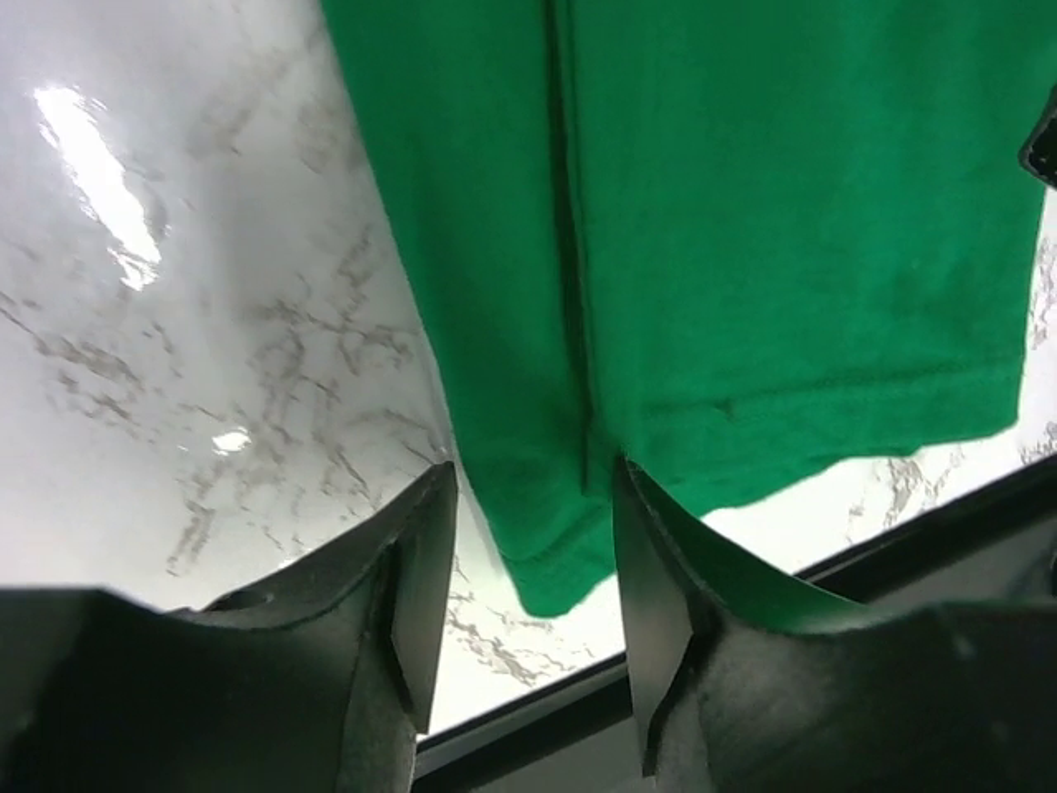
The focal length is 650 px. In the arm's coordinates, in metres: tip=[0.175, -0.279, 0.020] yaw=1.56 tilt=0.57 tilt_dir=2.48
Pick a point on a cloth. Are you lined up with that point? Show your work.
Cloth: at (717, 240)
Going straight down, the gripper lands at: (525, 472)
Offset right in the picture ≈ 0.047 m
Offset up in the picture ≈ 0.051 m
Picture right, in the arm's axes = (cos(yaw), sin(yaw)) = (cos(1.56), sin(1.56)) = (0.011, 1.000)
Picture up, in the arm's axes = (-sin(yaw), cos(yaw)) = (-1.000, 0.011)
Move = offset right × picture right + offset up × picture up = 0.047 × (0.011, 1.000) + 0.051 × (-1.000, 0.011) = (-0.050, 0.048) m
Goal = tip + move = (0.175, -0.279) + (-0.050, 0.048) = (0.125, -0.231) m
Length of the move = √((-0.050)² + 0.048²) = 0.069 m
Lined up (within 0.02 m)? 0.069 ≥ 0.02, so no
